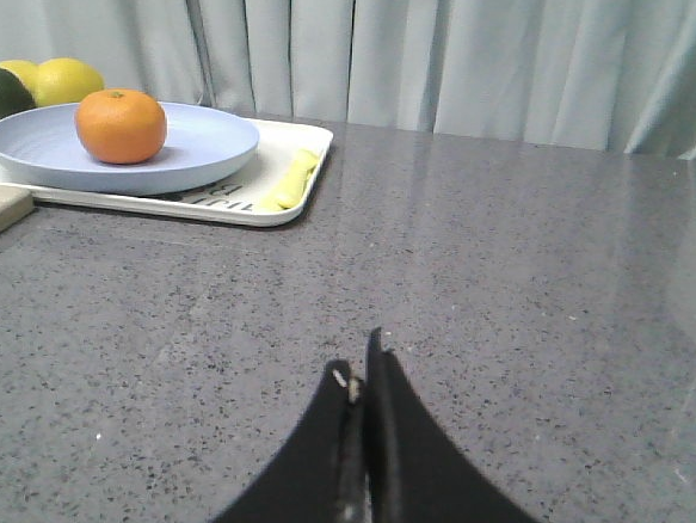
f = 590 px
Prompt: Looking at this photo, what's the depth of the surface at (303,171)?
a) 28.6 cm
b) 53.9 cm
c) 191.3 cm
d) 101.6 cm
Response: b) 53.9 cm

Prompt: Give me the depth of the surface at (139,363).
a) 52.3 cm
b) 16.6 cm
c) 29.5 cm
Response: c) 29.5 cm

Prompt: If I'm looking through this camera, how far away is the surface at (660,94)?
a) 30.8 cm
b) 20.8 cm
c) 45.7 cm
d) 67.8 cm
Response: d) 67.8 cm

Prompt: Kindly provide the distance between the surface at (303,171) and the surface at (621,157).
a) 169.3 cm
b) 40.6 cm
c) 82.9 cm
d) 345.7 cm
Response: b) 40.6 cm

Prompt: Next, the distance between the surface at (139,363) and the surface at (382,431).
a) 46.3 cm
b) 23.6 cm
c) 177.7 cm
d) 90.7 cm
Response: b) 23.6 cm

Prompt: Verify: the surface at (199,8) has smaller depth from the camera than the surface at (382,431).
a) Yes
b) No
Response: b) No

